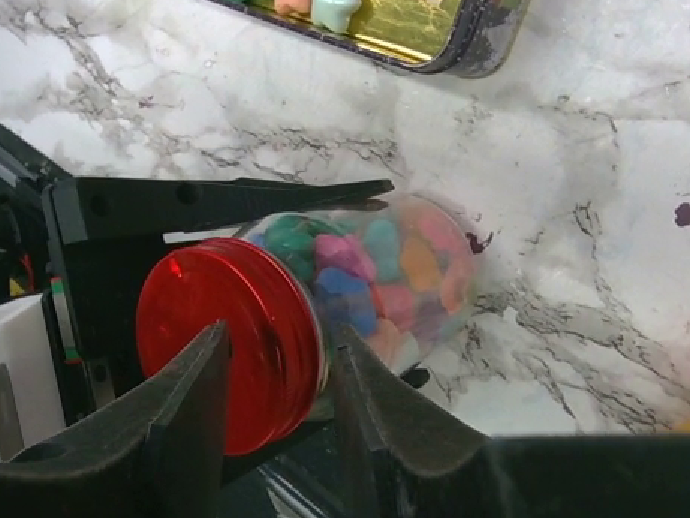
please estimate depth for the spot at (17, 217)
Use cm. 43.5
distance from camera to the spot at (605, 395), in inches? 9.5
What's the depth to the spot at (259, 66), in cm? 30.2
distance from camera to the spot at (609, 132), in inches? 8.8
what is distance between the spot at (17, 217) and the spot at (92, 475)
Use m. 0.447
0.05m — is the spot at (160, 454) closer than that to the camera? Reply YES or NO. NO
